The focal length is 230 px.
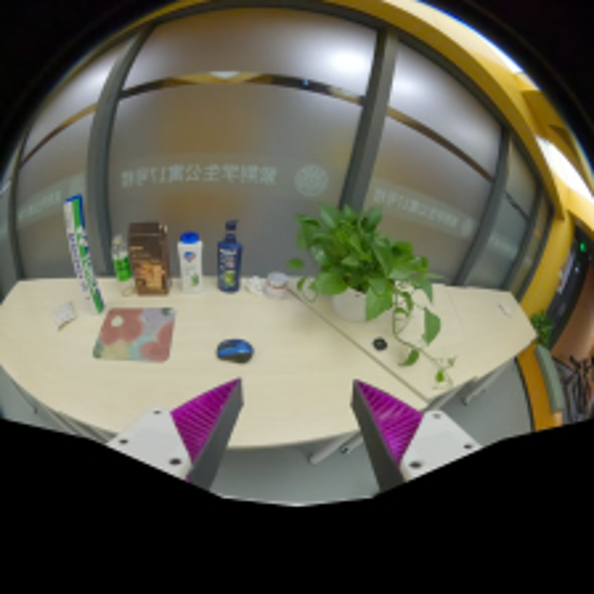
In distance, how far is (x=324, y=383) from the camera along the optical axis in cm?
54.9

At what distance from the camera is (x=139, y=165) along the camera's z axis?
0.574 metres

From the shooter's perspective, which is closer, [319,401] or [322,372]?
[319,401]

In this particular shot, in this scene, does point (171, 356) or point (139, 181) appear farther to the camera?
point (139, 181)

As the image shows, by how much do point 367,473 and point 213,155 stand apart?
5.374ft

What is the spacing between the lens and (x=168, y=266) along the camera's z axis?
67.6cm

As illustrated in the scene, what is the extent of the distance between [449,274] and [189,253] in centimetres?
143.1

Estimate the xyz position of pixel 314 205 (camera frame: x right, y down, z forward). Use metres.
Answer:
(0.064, -0.346, 0.838)

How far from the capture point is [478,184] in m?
0.865

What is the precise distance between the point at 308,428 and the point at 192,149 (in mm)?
882

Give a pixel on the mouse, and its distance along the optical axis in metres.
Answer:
(237, 351), 0.539 metres

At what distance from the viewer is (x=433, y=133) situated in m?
0.677

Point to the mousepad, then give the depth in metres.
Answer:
(136, 332), 0.534 metres

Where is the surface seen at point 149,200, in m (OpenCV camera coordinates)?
(-0.542, -0.353, 0.669)

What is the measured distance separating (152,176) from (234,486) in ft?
4.557

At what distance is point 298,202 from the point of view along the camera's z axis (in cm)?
81.9

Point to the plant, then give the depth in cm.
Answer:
(372, 274), 61.0 cm

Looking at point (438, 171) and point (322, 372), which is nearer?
point (322, 372)

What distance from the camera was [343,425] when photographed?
45.7cm

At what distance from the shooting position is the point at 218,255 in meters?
0.687

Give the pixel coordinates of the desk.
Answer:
[293, 377]
